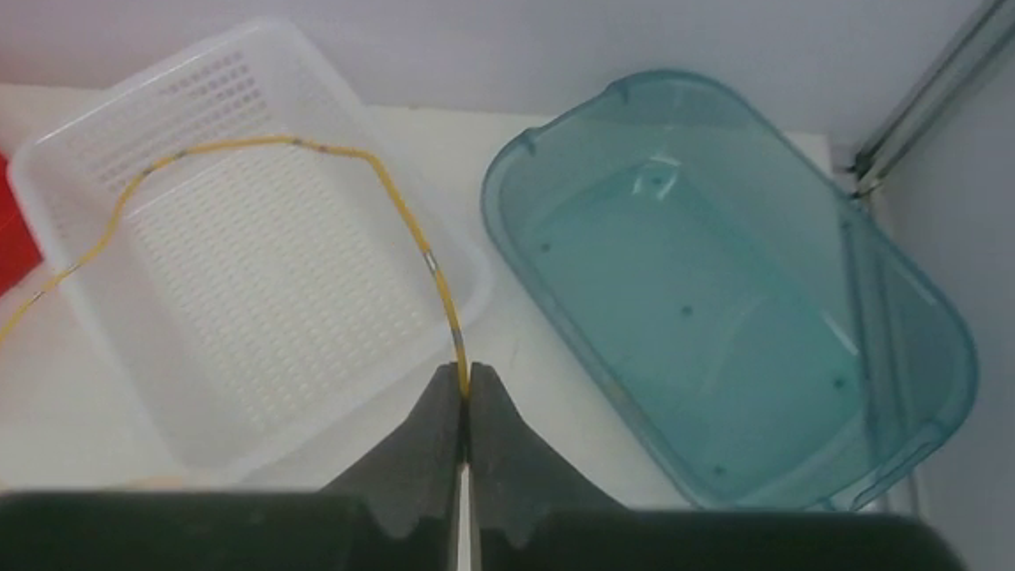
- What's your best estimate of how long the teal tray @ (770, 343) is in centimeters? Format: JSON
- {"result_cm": 37.0}
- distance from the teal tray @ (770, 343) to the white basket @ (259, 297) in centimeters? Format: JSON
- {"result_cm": 44.2}
